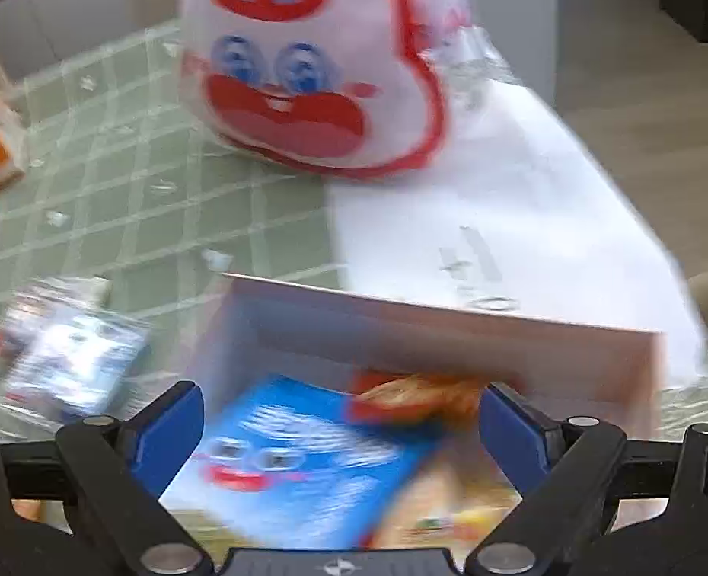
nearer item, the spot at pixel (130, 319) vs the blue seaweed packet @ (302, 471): The blue seaweed packet @ (302, 471).
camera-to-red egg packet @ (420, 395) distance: 0.237m.
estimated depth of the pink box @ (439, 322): 0.237m.
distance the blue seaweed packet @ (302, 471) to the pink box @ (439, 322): 0.083m.
